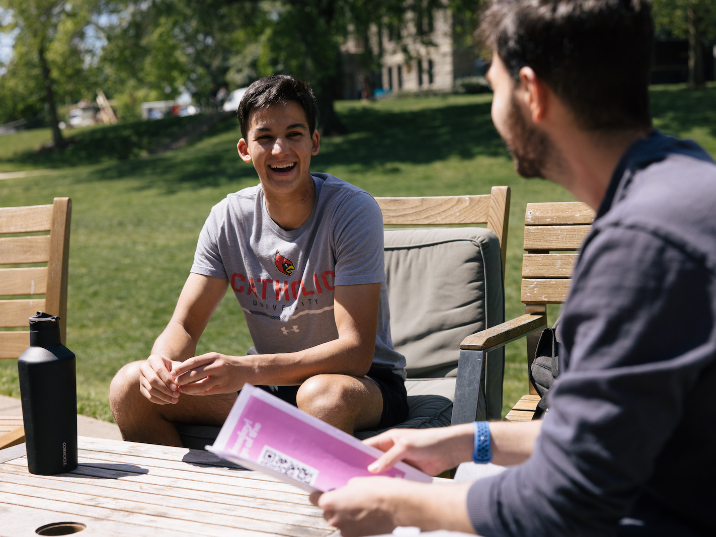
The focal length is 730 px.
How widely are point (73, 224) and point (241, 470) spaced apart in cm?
1251

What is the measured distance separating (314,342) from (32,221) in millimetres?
1464

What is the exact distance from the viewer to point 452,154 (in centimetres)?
1624

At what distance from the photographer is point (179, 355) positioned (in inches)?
108

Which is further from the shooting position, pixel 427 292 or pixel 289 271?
pixel 427 292

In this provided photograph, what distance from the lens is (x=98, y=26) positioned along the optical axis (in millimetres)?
19804

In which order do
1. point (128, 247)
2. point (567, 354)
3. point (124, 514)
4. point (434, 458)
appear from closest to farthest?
point (567, 354) → point (434, 458) → point (124, 514) → point (128, 247)

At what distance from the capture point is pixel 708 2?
2138 centimetres

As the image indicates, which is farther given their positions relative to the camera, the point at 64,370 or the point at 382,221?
the point at 382,221

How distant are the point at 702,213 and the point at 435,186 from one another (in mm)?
12661

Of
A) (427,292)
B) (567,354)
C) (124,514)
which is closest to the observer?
(567,354)

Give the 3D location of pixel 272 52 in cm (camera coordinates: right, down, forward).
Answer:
(-203, -516, 1748)

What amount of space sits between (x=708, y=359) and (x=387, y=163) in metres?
15.3

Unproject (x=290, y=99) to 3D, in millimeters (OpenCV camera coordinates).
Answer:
(-259, -645, 2789)

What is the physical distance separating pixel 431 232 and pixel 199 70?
27.7 m

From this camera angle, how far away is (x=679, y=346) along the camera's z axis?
102 cm

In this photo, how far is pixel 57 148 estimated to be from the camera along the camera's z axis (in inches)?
1186

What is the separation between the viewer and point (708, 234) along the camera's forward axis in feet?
3.32

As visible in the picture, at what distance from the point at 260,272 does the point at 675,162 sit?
6.47 ft

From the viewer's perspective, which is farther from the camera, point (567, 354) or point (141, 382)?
point (141, 382)

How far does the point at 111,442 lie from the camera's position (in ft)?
8.07

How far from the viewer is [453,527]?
1201 millimetres

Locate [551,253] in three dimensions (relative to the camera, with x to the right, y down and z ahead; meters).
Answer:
(0.93, -0.07, 3.51)
